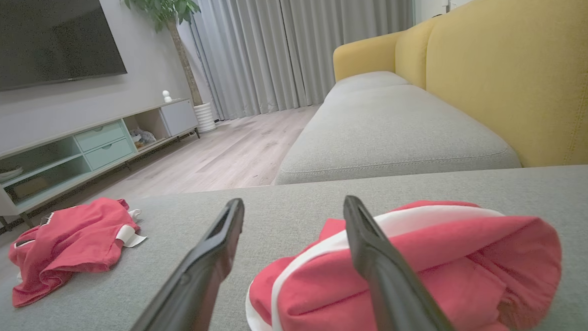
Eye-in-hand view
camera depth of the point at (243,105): 394 cm
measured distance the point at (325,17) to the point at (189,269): 375 cm
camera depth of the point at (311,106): 354 cm
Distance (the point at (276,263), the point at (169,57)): 369 cm
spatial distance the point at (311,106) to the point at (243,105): 111 cm
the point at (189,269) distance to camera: 7 cm
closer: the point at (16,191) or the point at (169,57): The point at (16,191)
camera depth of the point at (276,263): 21 cm
